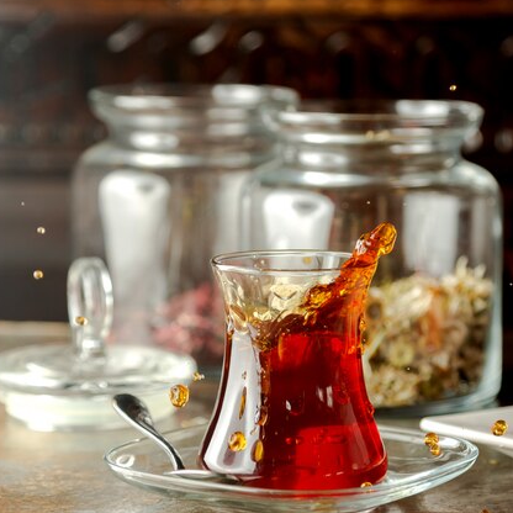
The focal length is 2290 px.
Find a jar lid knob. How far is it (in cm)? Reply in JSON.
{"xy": [89, 306], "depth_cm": 95.1}
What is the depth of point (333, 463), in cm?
78.2
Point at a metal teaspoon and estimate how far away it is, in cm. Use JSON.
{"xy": [149, 430], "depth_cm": 82.9}
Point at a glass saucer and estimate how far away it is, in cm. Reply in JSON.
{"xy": [292, 503], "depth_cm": 76.4}
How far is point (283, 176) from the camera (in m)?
0.98
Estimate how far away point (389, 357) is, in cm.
93.7
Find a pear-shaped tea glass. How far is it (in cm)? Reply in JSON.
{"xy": [292, 374], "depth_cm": 78.7}
